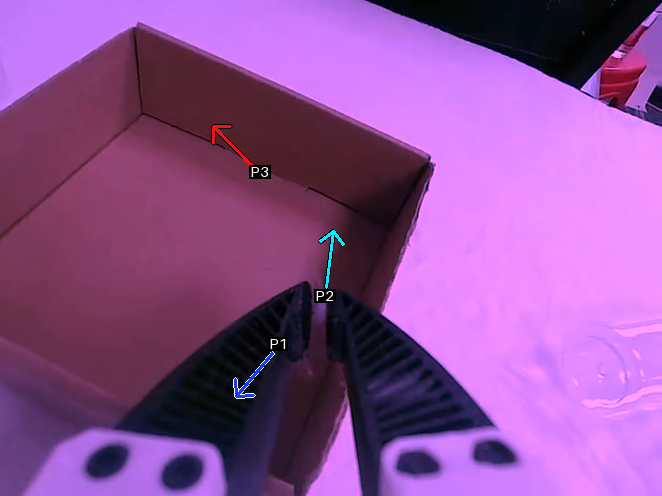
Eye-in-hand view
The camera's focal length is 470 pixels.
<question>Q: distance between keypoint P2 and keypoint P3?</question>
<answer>From keypoint P2 to keypoint P3 it is 89 millimetres.</answer>
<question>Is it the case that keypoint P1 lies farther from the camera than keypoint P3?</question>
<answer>nope</answer>
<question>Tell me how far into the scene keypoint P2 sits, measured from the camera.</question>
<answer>Keypoint P2 lies at roughly 254 millimetres from the camera.</answer>
